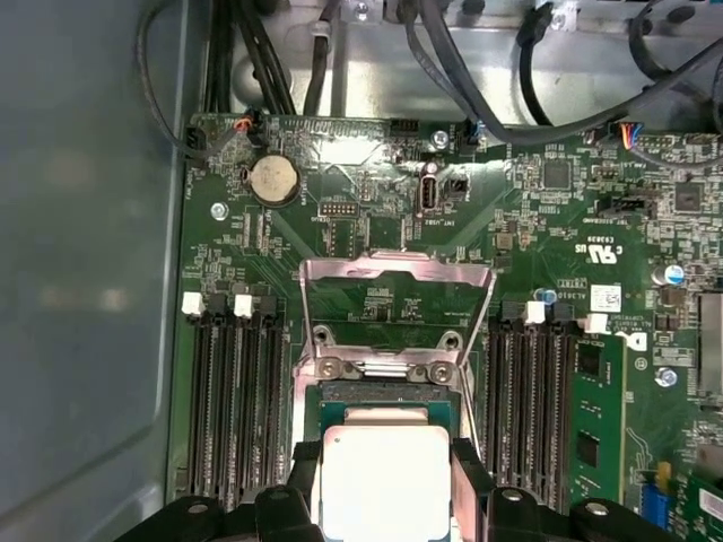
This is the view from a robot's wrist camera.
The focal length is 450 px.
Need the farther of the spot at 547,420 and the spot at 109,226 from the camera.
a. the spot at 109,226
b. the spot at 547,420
b
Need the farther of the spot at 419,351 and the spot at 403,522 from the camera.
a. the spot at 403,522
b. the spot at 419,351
b
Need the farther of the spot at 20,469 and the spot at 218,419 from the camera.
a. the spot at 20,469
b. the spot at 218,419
b
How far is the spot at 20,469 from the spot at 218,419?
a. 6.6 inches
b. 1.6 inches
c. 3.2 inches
c
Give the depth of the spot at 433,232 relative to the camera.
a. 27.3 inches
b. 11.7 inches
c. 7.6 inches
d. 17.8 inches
c
